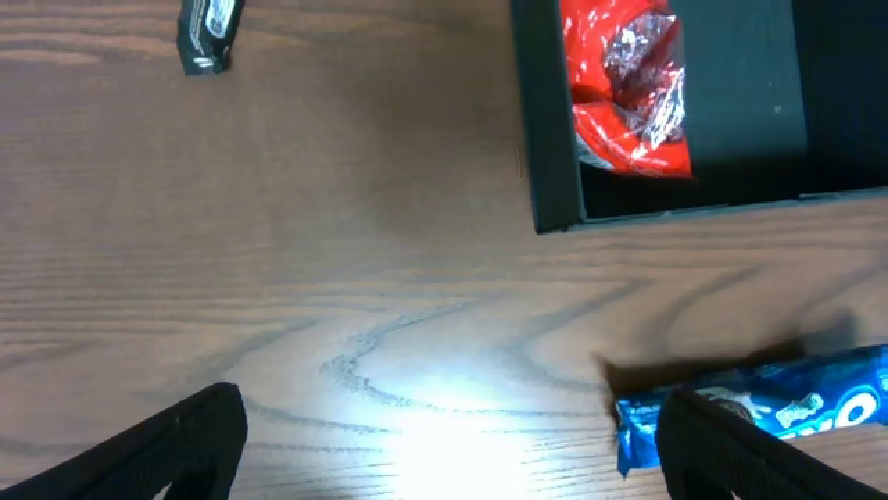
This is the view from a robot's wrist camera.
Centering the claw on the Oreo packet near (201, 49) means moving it 0.150 m left and 0.063 m up.
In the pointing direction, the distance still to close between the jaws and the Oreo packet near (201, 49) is 0.228 m.
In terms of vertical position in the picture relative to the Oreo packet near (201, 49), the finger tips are further down.
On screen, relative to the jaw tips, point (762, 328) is higher.
